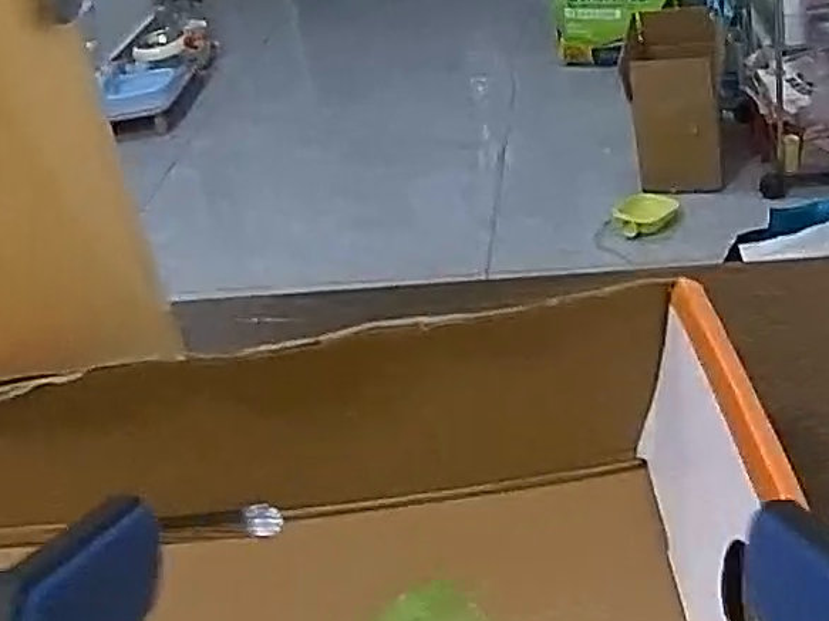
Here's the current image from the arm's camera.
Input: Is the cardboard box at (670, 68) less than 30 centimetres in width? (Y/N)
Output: Y
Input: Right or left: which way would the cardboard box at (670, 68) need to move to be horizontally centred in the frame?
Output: left
